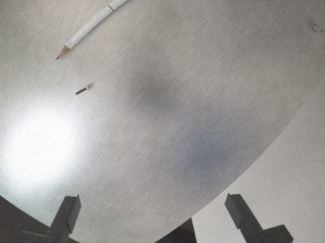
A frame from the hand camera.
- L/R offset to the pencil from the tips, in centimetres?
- Lining my fingers up with the pencil takes a sideways move of 4.0 centimeters left.
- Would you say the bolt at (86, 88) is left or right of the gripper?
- The lateral correction needed for the bolt at (86, 88) is to the left.
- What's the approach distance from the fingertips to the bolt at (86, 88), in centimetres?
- The bolt at (86, 88) lies ahead of the gripper tips, along the gripper axis, by 11.2 centimeters.
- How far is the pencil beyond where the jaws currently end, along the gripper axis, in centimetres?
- In the gripper's forward direction, the gap from the tips to the pencil measures 10.5 centimeters.
